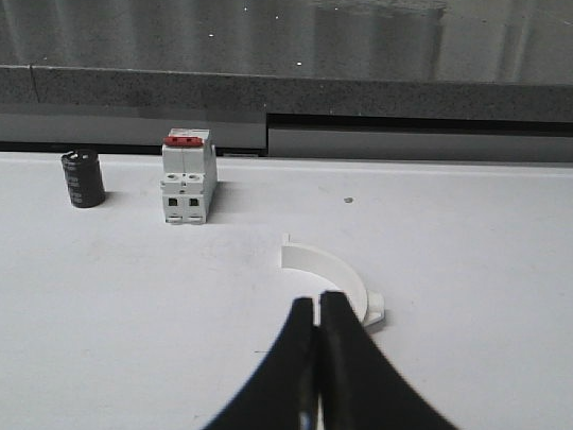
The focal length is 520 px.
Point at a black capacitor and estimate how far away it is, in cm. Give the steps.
Pixel: (86, 193)
Edges: (77, 150), (90, 206)
Size in the image = √((90 − 77)² + (206 − 150)²) = 57 px
Physical size ≈ 5.1 cm
Depth = focal length × physical size ÷ size in the image = 520 × 5.1 ÷ 57 = 46.5 cm
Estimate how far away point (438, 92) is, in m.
0.535
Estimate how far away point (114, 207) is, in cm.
48.0
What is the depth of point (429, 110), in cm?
54.5
